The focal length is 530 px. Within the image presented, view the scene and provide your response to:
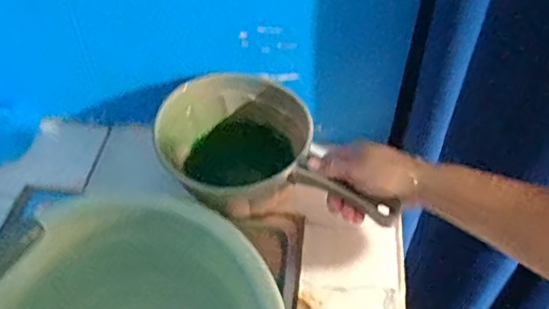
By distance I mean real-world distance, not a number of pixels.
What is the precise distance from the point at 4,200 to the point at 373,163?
48.4 cm

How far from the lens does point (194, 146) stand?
2.249 ft

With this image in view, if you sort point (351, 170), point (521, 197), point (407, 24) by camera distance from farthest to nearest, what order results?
point (407, 24), point (351, 170), point (521, 197)

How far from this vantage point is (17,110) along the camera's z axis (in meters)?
0.738

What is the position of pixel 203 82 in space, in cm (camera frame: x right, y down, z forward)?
(-8.8, -8.9, 65.5)

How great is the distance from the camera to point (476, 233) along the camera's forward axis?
48.4cm

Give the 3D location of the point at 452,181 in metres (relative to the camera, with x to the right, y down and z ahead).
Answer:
(0.164, 0.025, 0.489)

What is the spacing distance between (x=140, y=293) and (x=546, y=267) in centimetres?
45.6

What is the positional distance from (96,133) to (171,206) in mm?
248

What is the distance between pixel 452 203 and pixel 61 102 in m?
0.542

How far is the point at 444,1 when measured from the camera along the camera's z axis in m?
0.566

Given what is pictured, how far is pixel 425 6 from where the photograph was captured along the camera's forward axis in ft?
1.894

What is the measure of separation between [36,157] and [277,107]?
34.5cm

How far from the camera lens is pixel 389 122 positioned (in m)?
0.675

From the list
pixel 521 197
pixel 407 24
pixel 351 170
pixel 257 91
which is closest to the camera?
pixel 521 197

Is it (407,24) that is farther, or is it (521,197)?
(407,24)

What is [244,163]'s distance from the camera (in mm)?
726

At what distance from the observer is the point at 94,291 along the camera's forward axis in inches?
24.76

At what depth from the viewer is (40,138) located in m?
0.738

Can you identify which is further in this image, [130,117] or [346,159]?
[130,117]

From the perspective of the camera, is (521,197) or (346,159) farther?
(346,159)

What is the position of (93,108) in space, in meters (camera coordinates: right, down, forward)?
(-0.257, -0.065, 0.750)

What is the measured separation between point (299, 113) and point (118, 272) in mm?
296
